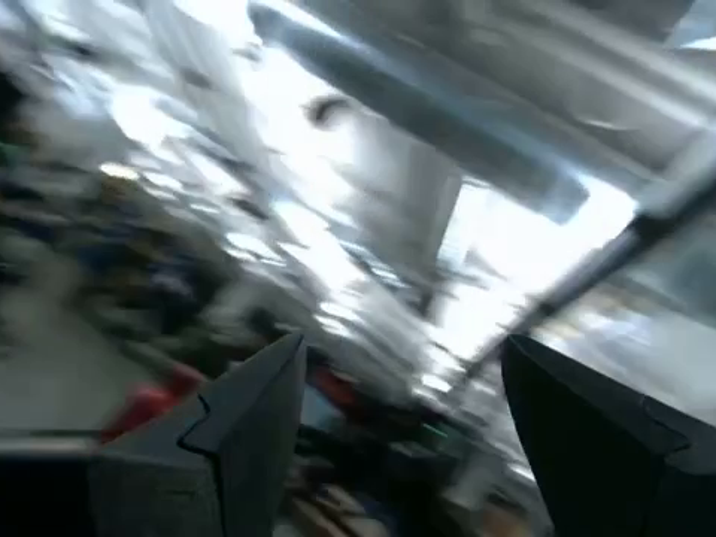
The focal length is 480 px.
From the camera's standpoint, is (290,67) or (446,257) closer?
(290,67)

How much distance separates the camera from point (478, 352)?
3.502m

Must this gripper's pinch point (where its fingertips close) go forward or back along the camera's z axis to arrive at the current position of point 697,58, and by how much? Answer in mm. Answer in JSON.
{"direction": "forward", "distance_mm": 1471}

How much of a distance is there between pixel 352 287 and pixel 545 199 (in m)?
1.877

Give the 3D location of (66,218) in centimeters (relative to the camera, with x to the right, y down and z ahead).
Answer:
(-237.1, -40.6, 395.4)

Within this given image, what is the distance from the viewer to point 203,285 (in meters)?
4.513

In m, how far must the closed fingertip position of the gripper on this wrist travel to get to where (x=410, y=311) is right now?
3.567

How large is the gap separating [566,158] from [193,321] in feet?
11.548

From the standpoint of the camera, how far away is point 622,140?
1908 millimetres

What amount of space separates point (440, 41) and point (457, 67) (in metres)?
0.132

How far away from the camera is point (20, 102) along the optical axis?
3.432 m

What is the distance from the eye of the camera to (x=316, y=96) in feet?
8.694

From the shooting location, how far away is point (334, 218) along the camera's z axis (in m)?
3.398

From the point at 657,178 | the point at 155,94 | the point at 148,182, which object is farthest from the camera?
the point at 148,182

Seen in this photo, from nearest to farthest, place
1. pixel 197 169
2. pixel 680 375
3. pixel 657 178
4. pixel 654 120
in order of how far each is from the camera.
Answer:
pixel 654 120 < pixel 657 178 < pixel 680 375 < pixel 197 169

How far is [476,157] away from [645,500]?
8.033ft

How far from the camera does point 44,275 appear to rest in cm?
386.5

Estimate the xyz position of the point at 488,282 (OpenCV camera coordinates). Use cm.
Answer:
(81.4, 8.9, 299.5)

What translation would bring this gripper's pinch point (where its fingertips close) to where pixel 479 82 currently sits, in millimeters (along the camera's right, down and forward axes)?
(515, -824, 1975)

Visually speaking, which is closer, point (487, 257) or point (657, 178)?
point (657, 178)

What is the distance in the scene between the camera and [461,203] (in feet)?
8.687

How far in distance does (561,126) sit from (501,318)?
1460 mm

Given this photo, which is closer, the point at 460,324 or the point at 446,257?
the point at 446,257

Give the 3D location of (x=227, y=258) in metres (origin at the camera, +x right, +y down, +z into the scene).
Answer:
(-1.236, -0.091, 4.618)

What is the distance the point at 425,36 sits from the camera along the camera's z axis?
2065 millimetres

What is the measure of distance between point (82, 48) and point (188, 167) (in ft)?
3.430

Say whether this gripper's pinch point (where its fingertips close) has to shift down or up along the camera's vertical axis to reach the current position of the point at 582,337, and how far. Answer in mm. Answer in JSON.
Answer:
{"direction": "down", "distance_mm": 392}
